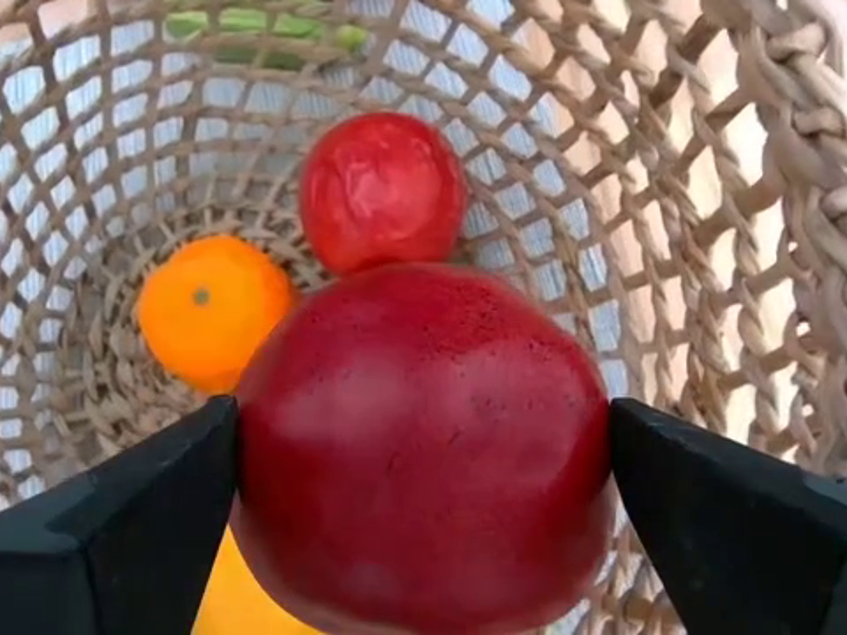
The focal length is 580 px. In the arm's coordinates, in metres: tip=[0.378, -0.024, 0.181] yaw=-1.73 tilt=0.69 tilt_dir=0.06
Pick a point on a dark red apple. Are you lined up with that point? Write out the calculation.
Dark red apple: pixel (422, 519)
Spot straight below the gripper: (433, 417)
Offset right in the picture ≈ -0.001 m
Offset up in the picture ≈ -0.017 m
Picture right, in the arm's axes = (cos(yaw), sin(yaw)) = (cos(-1.73), sin(-1.73)) = (-0.159, -0.987)
Picture up, in the arm's axes = (-sin(yaw), cos(yaw)) = (0.987, -0.159)
Move = offset right × picture right + offset up × picture up = -0.001 × (-0.159, -0.987) + (-0.017) × (0.987, -0.159) = (-0.017, 0.004) m
Goal = tip + move = (0.378, -0.024) + (-0.017, 0.004) = (0.361, -0.020) m
Length of the move = √((-0.017)² + 0.004²) = 0.017 m
Lined up (within 0.02 m)? 0.017 < 0.02, so yes
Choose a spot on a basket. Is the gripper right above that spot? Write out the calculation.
Basket: pixel (704, 279)
Spot straight below the gripper: (433, 417)
Offset right in the picture ≈ 0.081 m
Offset up in the picture ≈ 0.052 m
Picture right, in the arm's axes = (cos(yaw), sin(yaw)) = (cos(-1.73), sin(-1.73)) = (-0.159, -0.987)
Picture up, in the arm's axes = (-sin(yaw), cos(yaw)) = (0.987, -0.159)
Move = offset right × picture right + offset up × picture up = 0.081 × (-0.159, -0.987) + 0.052 × (0.987, -0.159) = (0.038, -0.088) m
Goal = tip + move = (0.378, -0.024) + (0.038, -0.088) = (0.416, -0.112) m
Length of the move = √(0.038² + (-0.088)²) = 0.096 m
Lined up (within 0.02 m)? 0.096 ≥ 0.02, so no
